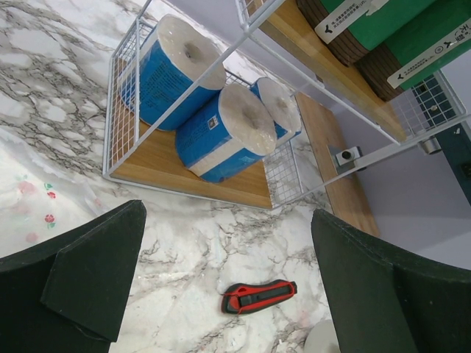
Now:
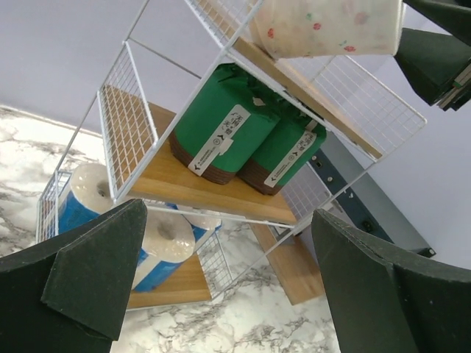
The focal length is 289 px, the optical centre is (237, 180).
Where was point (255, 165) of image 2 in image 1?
[385, 53]
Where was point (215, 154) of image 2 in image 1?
[360, 13]
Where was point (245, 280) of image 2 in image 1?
[302, 200]
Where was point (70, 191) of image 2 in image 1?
[156, 41]
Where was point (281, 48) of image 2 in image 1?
out of view
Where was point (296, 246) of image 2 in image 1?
[353, 182]
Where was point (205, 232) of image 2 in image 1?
[286, 133]
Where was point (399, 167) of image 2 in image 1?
out of view
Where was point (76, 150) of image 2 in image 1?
[150, 15]
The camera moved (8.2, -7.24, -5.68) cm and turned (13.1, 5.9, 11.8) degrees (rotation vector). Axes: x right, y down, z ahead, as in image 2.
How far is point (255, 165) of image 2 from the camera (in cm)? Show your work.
Same point in image 1: (385, 53)
Lens distortion: small
With the camera's turn undone = (385, 53) rotated by (-13.1, -5.9, -11.8) degrees = (321, 108)
Parallax in x = 321 - 255 = 66 px
Pixels from centre = 321 - 237 = 84 px
Depth = (focal length · move right - pixels from centre · move ahead) / parallax = (289 · 8.2 - 84 · (-5.68)) / 66 = (2369.8 - (-477.12)) / 66 = 2846.92 / 66 = 43.1 cm
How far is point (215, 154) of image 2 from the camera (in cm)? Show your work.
Same point in image 1: (360, 13)
Lens distortion: small
With the camera's turn undone = (360, 13) rotated by (-13.1, -5.9, -11.8) degrees = (291, 80)
Parallax in x = 291 - 215 = 76 px
Pixels from centre = 291 - 237 = 54 px
Depth = (focal length · move right - pixels from centre · move ahead) / parallax = (289 · 8.2 - 54 · (-5.68)) / 76 = (2369.8 - (-306.72)) / 76 = 2676.52 / 76 = 35.2 cm
